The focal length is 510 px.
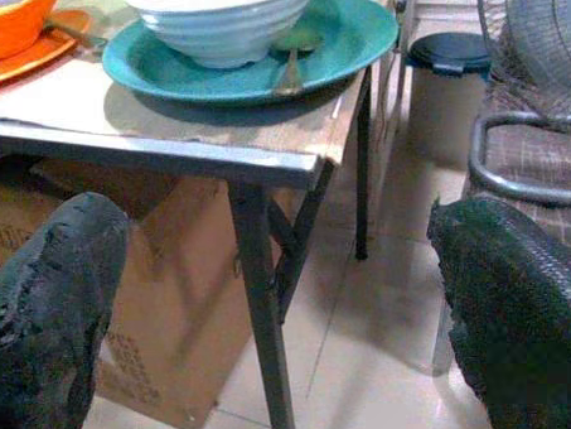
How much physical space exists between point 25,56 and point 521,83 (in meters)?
0.650

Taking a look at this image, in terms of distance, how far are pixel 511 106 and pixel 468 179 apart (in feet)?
0.563

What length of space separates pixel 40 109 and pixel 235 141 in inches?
6.83

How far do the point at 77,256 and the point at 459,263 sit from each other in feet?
0.206

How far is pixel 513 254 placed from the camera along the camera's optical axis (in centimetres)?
7.7

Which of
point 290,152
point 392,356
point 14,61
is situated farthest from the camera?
point 392,356

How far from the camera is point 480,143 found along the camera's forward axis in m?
0.760

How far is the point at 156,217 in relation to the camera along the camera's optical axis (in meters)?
0.588

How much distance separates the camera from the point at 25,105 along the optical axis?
0.389m

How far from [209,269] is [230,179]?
0.447m

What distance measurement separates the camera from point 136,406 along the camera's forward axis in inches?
35.03

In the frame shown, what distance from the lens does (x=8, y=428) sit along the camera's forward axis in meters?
0.060

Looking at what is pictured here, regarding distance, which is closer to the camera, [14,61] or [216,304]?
[14,61]

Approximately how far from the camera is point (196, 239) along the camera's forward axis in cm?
68.5

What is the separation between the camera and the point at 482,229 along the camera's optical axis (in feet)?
0.280

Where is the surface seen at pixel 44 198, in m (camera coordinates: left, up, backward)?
(0.292, 0.019, -0.602)

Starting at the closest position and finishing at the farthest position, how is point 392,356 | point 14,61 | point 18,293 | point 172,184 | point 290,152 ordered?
point 18,293
point 290,152
point 14,61
point 172,184
point 392,356

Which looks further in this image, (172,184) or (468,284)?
(172,184)

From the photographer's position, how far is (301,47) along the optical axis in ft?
1.288

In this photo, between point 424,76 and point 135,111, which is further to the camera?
point 424,76

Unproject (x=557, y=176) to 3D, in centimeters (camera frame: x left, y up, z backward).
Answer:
(-35.2, 5.1, -69.1)

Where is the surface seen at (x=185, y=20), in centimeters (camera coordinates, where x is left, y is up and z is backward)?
(6.6, 12.9, -33.0)

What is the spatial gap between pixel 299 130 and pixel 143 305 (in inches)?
16.85
